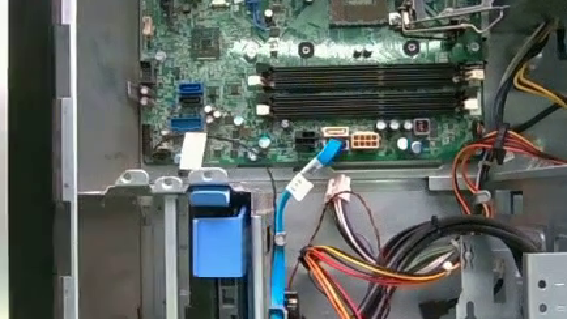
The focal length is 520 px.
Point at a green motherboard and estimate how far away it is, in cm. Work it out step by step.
Pixel: (314, 12)
Edge pixels: (143, 11), (487, 11)
Apparent size = 487 - 143 = 344 px
Actual size ~ 24.3 cm
Depth = focal length * actual size / apparent size = 520 * 24.3 / 344 = 36.7 cm
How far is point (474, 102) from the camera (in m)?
0.344
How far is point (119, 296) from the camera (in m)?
0.335
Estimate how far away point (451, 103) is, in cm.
35.9
